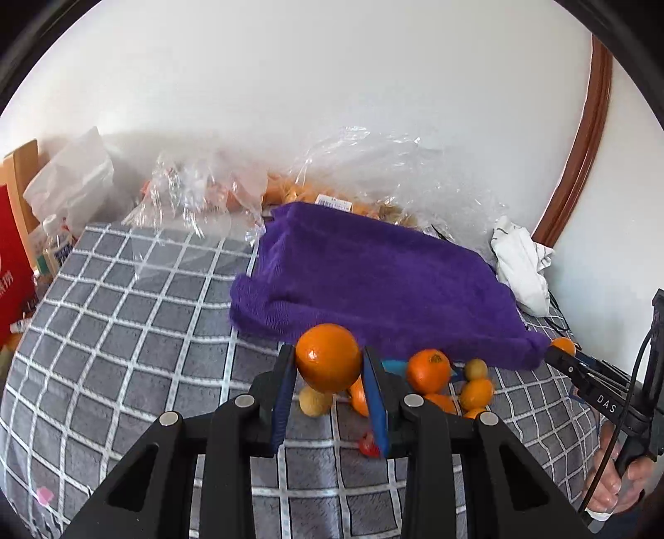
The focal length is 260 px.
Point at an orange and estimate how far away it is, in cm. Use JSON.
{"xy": [328, 360], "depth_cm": 10.4}
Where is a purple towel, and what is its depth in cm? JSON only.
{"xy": [406, 290], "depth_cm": 31.4}
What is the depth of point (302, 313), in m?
0.200
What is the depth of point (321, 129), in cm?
39.9
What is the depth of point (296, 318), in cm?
19.9
